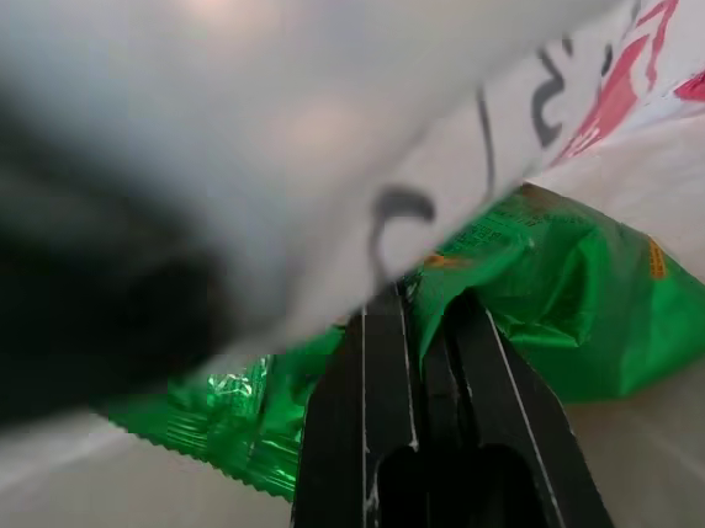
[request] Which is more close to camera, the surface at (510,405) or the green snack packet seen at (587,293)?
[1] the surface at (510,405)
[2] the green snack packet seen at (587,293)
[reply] 1
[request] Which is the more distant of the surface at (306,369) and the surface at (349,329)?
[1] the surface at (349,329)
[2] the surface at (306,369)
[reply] 2
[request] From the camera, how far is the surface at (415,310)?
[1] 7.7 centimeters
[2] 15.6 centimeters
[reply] 1
